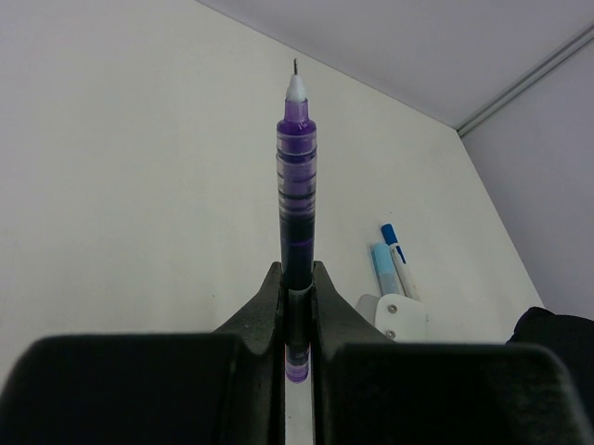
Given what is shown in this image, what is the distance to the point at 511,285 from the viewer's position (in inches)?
27.26

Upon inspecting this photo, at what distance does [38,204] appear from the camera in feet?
0.93

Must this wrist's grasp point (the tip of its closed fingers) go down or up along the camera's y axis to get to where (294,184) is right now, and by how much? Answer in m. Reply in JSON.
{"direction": "up", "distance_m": 0.028}

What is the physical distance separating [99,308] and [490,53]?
0.89 meters

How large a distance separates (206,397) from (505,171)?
39.60 inches

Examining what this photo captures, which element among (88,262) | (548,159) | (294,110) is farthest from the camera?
(548,159)

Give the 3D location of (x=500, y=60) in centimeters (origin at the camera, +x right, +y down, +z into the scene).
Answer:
(45.0, -37.1, 81.5)

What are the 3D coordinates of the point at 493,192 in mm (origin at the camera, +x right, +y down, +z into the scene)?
(481, -80, 909)

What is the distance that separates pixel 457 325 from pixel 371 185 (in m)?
0.24

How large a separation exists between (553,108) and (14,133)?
3.232ft

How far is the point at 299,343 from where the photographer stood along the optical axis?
0.12m

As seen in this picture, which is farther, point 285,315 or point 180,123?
point 180,123

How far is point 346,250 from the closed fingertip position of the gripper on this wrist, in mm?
321

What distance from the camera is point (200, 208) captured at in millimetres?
369

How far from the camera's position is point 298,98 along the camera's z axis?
79 mm

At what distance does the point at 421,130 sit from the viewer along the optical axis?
0.82 meters

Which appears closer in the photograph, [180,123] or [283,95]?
[180,123]

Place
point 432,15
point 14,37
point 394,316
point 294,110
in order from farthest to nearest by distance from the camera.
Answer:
point 432,15 → point 14,37 → point 394,316 → point 294,110

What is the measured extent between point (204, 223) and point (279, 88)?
30.0 cm

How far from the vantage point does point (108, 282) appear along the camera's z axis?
0.28 m

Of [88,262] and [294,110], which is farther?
[88,262]

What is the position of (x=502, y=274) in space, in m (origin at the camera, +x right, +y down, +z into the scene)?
(0.384, 0.098, 0.691)

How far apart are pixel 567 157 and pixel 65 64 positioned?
3.029 feet

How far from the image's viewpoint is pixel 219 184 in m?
0.40

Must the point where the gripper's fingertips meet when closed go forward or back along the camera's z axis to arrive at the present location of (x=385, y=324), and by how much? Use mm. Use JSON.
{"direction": "forward", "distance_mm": 75}

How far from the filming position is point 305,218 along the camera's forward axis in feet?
0.32

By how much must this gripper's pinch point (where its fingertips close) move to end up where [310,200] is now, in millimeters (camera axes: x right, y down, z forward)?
(4, -25, -54)
